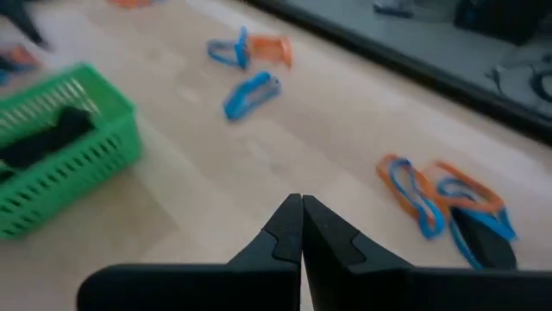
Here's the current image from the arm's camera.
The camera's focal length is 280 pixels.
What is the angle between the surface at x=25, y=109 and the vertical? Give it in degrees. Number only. 10
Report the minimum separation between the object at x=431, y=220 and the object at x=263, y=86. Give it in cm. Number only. 15
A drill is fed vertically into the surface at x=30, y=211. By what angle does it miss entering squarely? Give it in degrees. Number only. 80
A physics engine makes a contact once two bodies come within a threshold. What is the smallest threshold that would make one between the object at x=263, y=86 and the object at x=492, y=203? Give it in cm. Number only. 18
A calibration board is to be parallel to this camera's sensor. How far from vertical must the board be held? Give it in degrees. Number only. 52
